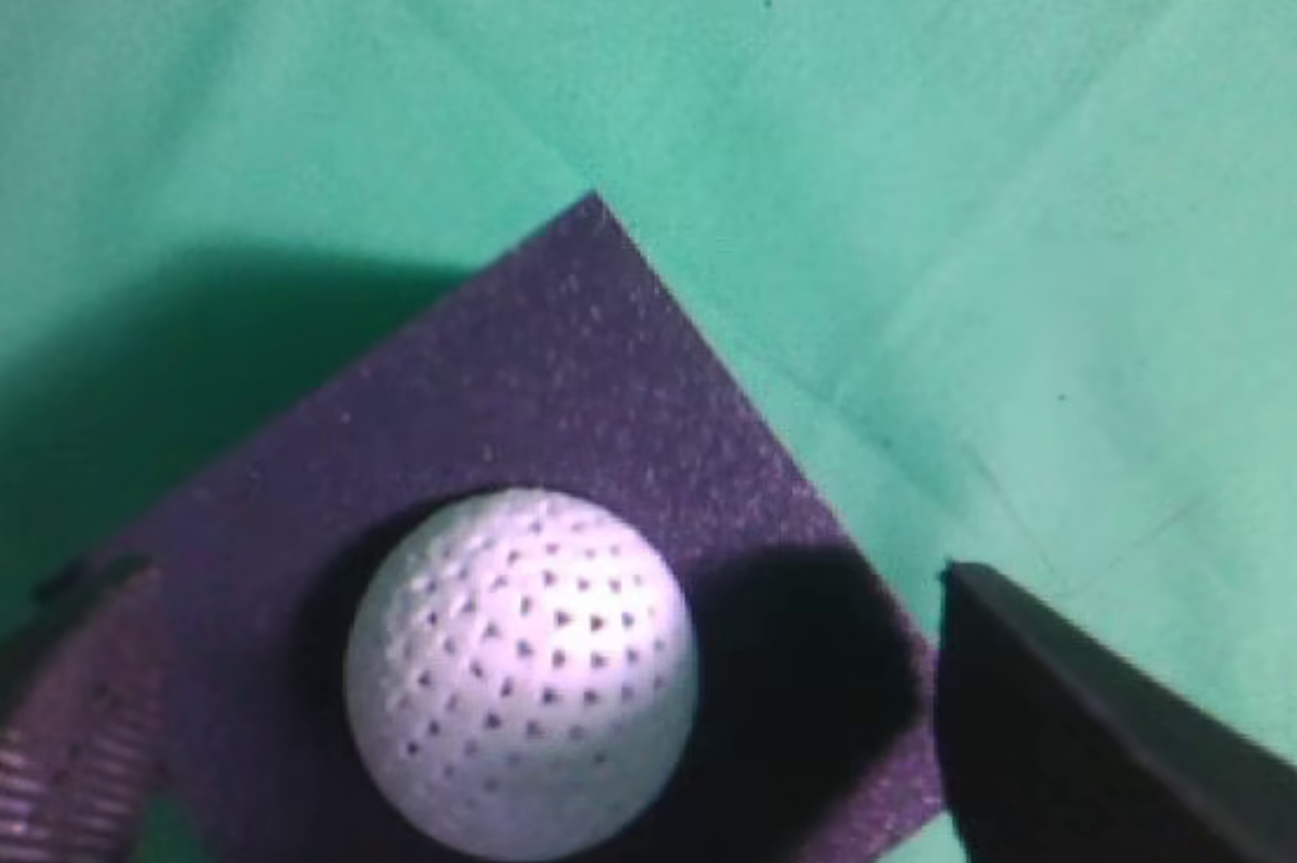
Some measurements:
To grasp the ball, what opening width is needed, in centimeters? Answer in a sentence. The ball is roughly 4.0 cm across.
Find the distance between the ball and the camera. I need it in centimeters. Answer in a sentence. The ball lies at roughly 12.2 cm from the camera.
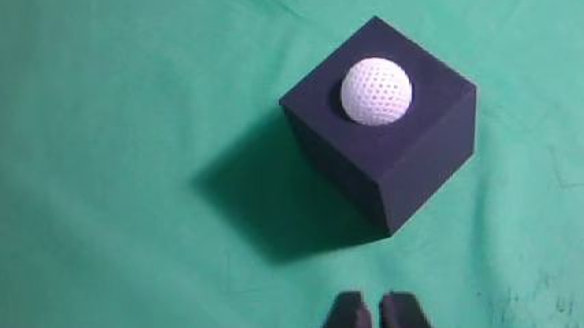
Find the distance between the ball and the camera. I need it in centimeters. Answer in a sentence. The ball lies at roughly 36.7 cm from the camera.
